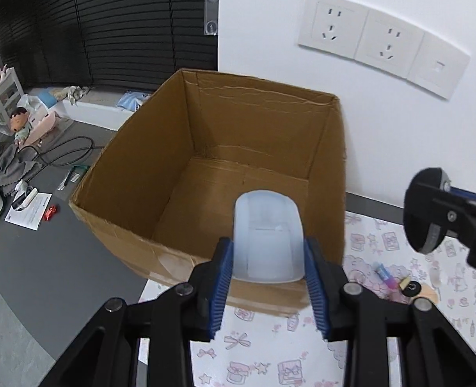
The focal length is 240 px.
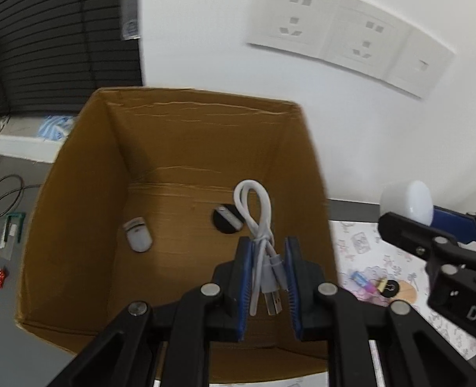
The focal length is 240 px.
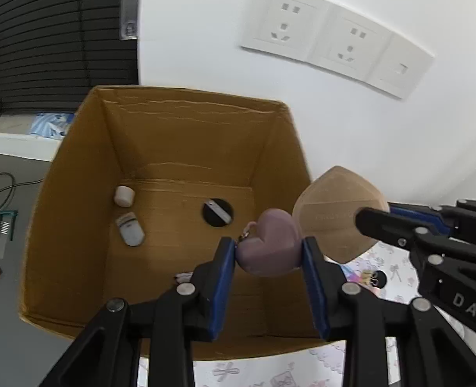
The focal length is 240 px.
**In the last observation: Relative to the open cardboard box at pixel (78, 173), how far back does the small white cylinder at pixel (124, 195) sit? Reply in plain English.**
With the open cardboard box at pixel (78, 173) set to zero depth, the small white cylinder at pixel (124, 195) sits at 129 mm.

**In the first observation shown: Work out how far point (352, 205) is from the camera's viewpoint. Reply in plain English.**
The distance between the lens and point (352, 205) is 474 mm.

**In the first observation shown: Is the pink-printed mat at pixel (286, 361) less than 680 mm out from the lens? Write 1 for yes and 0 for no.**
1

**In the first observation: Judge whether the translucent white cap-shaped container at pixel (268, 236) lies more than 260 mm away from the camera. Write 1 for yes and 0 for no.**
0

